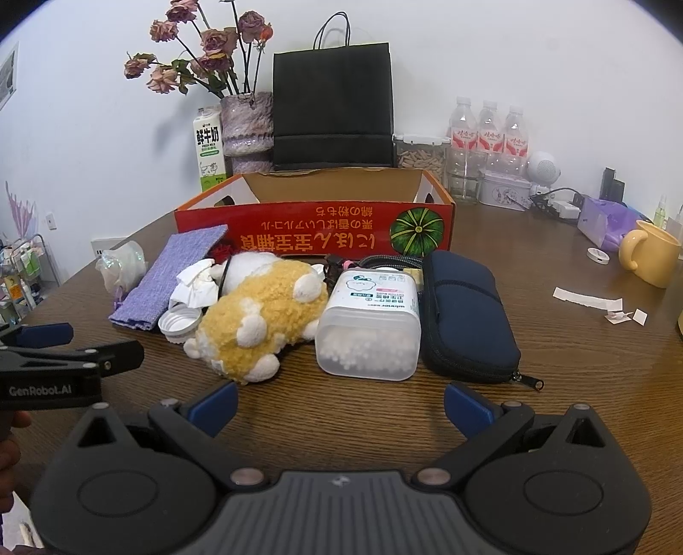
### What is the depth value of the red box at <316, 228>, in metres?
about 0.34 metres

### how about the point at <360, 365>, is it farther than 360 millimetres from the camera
no

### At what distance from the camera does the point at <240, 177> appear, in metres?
about 0.52 metres

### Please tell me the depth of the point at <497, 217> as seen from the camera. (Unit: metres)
about 0.51 metres

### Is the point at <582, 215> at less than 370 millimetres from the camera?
no

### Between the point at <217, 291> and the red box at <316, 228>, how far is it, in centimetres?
about 14 centimetres

